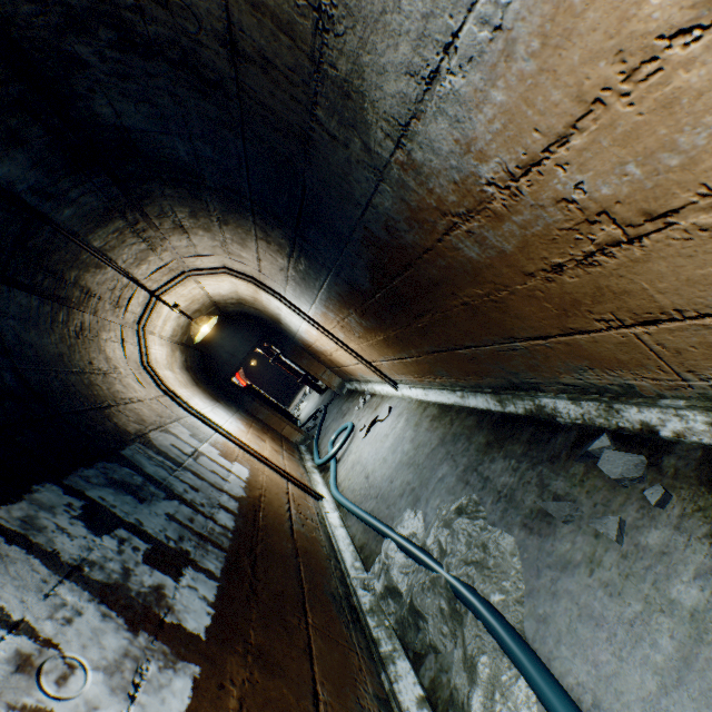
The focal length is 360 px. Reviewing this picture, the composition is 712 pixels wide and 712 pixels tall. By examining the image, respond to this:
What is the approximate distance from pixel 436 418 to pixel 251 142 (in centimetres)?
267

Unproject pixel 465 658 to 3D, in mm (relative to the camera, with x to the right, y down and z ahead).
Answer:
(488, 1346, 1586)

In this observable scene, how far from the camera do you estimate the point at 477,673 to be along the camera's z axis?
4.77 ft

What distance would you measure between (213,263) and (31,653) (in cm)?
364

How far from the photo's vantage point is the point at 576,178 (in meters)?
0.90

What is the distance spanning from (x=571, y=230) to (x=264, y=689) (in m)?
1.77

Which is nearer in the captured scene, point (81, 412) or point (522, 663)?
point (522, 663)

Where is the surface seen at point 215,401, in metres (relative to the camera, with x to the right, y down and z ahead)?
(-2.30, 0.74, 5.83)

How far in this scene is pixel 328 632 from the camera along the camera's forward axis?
179cm

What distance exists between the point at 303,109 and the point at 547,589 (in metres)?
2.16

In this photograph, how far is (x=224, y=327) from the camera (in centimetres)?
747

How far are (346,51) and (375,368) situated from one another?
3607 mm

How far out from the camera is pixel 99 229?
253 centimetres

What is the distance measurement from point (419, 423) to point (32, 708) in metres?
3.19

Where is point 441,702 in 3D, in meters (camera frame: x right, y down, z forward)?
(0.38, 1.55, 1.59)

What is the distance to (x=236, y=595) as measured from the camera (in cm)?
157

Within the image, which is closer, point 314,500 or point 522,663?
point 522,663

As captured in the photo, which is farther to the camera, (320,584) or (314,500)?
(314,500)

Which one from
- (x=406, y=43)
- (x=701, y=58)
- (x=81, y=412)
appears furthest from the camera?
(x=81, y=412)

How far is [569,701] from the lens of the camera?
1.16 meters

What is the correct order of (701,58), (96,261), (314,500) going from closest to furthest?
(701,58) → (96,261) → (314,500)

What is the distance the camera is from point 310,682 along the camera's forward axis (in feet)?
4.54

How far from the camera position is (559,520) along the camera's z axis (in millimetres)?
1634
